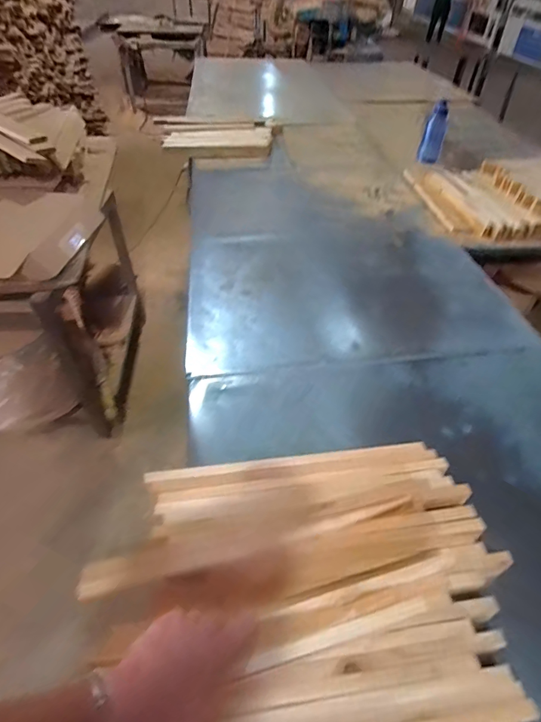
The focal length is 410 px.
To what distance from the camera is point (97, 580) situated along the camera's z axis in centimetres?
56.6

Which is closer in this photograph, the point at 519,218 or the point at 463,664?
the point at 463,664

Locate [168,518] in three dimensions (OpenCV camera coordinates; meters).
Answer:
(-0.165, 0.255, 0.673)

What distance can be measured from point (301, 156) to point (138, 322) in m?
1.220

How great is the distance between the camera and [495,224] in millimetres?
1483

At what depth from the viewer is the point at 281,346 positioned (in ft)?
3.533

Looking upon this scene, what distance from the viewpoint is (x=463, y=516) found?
690 millimetres

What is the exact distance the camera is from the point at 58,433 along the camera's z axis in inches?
70.62

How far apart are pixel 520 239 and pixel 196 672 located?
1.704 m

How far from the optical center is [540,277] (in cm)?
198.6

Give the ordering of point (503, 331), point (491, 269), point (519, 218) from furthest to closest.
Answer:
point (491, 269), point (519, 218), point (503, 331)

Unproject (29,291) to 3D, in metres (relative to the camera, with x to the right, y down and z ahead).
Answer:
(-0.708, -0.209, 1.206)

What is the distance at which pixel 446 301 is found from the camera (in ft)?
3.883

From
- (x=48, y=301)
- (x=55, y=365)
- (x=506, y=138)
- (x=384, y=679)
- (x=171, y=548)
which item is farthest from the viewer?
(x=506, y=138)

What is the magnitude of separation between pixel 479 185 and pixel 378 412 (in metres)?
1.478

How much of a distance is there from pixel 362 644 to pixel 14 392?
50.26 inches

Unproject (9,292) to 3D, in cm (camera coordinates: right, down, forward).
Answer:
(-76.0, -20.3, 119.7)

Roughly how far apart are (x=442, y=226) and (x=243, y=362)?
3.395 ft

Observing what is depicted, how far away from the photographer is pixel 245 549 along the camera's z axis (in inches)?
24.15

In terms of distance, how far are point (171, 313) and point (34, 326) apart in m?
1.049

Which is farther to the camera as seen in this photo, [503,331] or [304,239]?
[304,239]

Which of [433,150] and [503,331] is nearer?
[503,331]

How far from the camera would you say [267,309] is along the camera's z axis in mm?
1194
